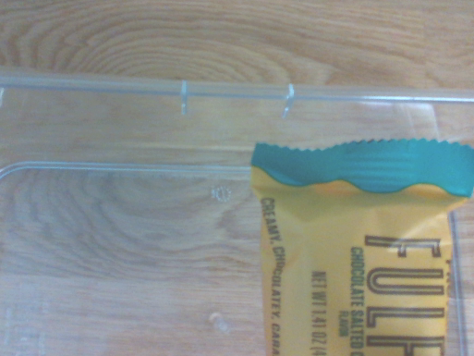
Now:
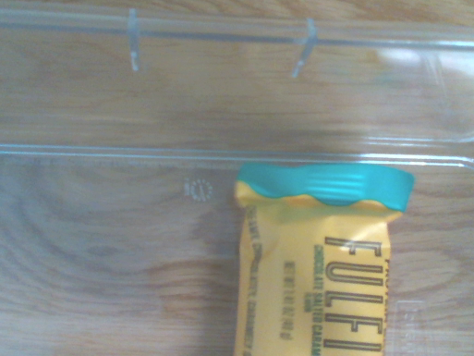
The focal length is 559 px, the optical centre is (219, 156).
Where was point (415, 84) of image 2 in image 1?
[378, 121]
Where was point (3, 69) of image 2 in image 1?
[86, 113]
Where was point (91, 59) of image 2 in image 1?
[147, 105]
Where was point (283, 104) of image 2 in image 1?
[281, 135]
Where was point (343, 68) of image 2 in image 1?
[325, 110]
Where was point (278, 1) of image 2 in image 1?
[277, 63]
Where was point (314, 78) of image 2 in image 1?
[304, 116]
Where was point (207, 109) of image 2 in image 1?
[227, 139]
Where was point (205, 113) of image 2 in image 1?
[226, 142]
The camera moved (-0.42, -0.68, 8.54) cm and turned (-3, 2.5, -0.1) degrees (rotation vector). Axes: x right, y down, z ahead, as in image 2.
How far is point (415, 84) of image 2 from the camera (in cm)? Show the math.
In image 1: (378, 121)
Lens distortion: small
With the camera's turn undone = (378, 121) rotated by (3, -2.5, 0.1) degrees = (353, 92)
Parallax in x = 353 − 415 = -62 px
Pixels from centre = 353 − 219 = 134 px
Depth = (focal length × move right − pixels from centre × move ahead) ÷ parallax = (559 × (-0.42) − 134 × 8.54) ÷ (-62) = (-234.78 − 1144.36) ÷ (-62) = -1379.14 ÷ (-62) = 22.2 cm
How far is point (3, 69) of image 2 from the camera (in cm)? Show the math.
In image 1: (86, 113)
Lens distortion: small
With the camera's turn undone = (86, 113) rotated by (3, -2.5, 0.1) degrees = (59, 82)
Parallax in x = 59 − 3 = 56 px
Pixels from centre = 59 − 219 = -160 px
Depth = (focal length × move right − pixels from centre × move ahead) ÷ parallax = (559 × (-0.42) − (-160) × 8.54) ÷ 56 = (-234.78 − (-1366.4)) ÷ 56 = 1131.62 ÷ 56 = 20.2 cm
